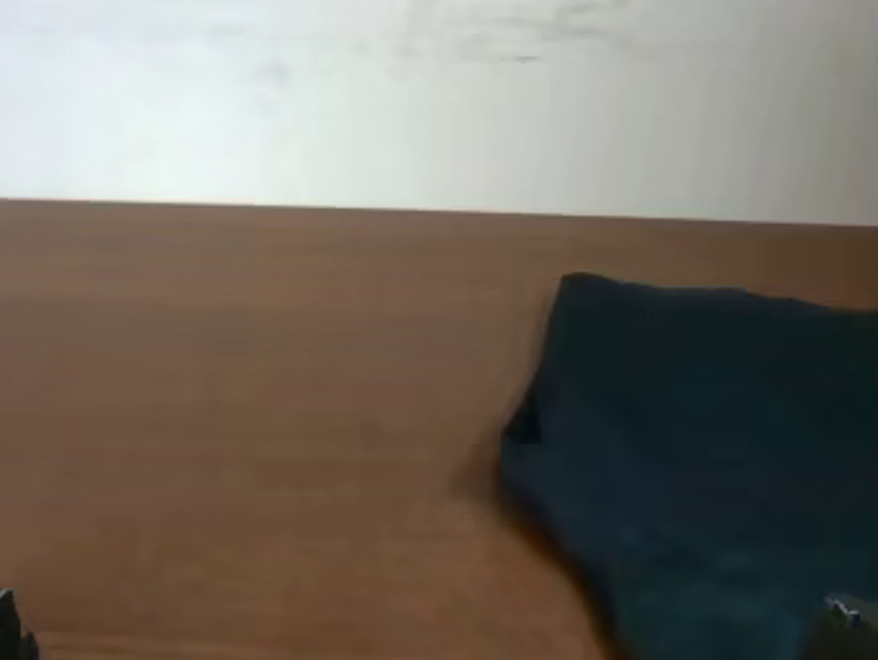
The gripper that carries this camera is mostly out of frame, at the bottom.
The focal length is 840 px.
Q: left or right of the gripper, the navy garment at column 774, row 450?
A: Right
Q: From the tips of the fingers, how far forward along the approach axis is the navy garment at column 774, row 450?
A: 10.3 in
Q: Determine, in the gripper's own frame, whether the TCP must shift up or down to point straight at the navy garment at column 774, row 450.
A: Down
